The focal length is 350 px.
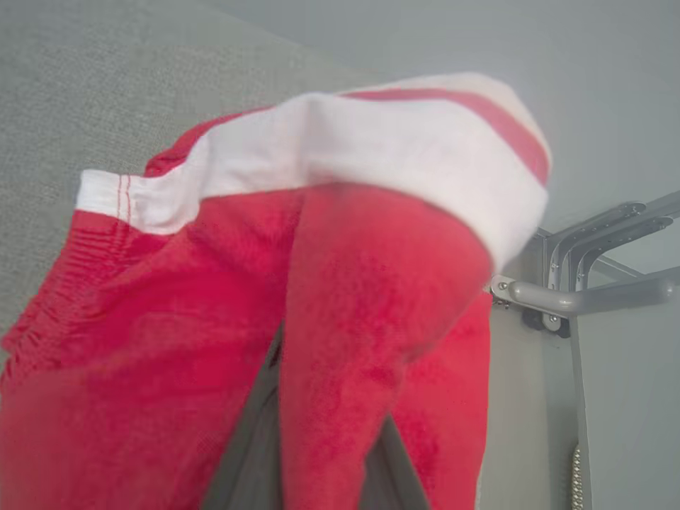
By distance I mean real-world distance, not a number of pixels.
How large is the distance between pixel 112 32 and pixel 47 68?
0.046 m

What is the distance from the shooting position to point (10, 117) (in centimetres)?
14.9

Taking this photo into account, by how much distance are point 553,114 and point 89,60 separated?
1.814 feet

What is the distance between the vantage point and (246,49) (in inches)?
9.10

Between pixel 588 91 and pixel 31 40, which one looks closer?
pixel 31 40

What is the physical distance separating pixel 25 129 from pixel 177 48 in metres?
0.102

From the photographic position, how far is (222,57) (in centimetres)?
22.0

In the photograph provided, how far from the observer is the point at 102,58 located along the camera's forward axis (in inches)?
7.15

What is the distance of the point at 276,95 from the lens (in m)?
0.224

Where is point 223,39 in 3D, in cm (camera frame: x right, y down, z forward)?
(-7.9, -14.6, 22.6)

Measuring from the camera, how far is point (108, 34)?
0.189 metres

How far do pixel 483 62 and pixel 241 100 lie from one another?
400mm

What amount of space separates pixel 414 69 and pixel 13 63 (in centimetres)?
45.8

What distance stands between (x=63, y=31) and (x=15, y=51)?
0.029m

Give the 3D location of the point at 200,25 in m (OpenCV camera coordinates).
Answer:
(-0.094, -0.155, 0.223)

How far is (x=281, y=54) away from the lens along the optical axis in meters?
0.243

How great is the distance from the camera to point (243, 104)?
21.0 cm

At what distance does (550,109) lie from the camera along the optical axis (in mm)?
502

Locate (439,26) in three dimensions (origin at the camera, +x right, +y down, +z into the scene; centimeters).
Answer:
(12.7, -29.4, 45.3)
